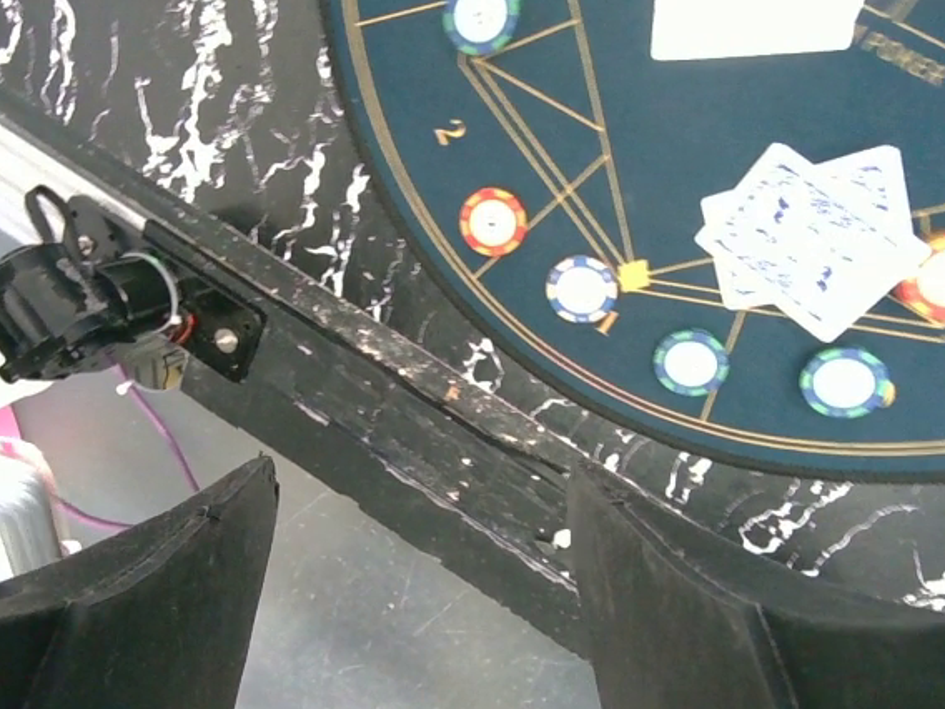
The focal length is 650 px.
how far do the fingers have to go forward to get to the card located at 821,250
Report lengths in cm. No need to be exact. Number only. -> 19
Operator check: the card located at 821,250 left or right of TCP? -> right
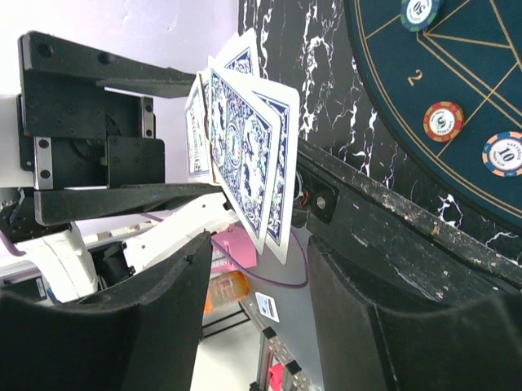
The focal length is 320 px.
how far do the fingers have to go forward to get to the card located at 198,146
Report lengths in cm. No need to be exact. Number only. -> 9
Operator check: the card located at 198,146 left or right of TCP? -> left
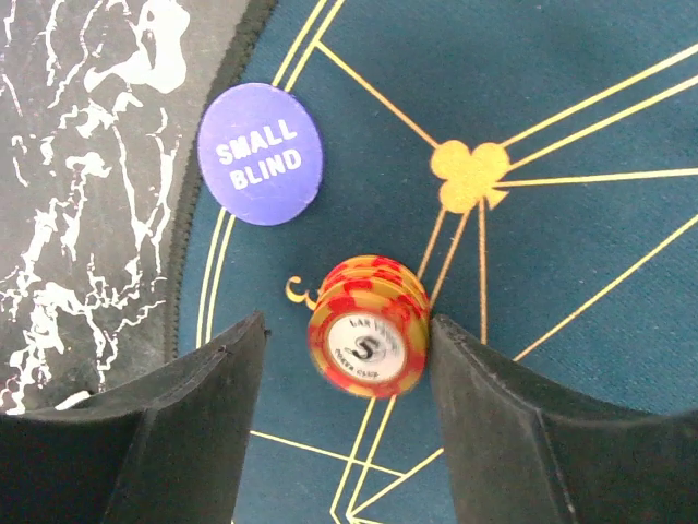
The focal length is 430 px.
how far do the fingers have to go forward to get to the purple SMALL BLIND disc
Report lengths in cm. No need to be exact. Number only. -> 4
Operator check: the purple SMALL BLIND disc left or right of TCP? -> left
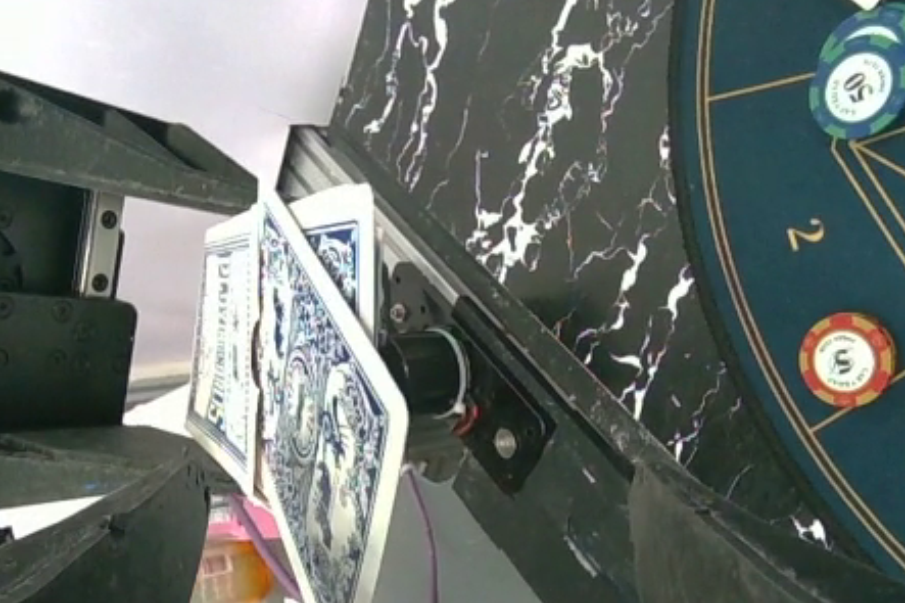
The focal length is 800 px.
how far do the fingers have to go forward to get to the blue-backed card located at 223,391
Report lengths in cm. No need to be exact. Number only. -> 5
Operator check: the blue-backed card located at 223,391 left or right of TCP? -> left
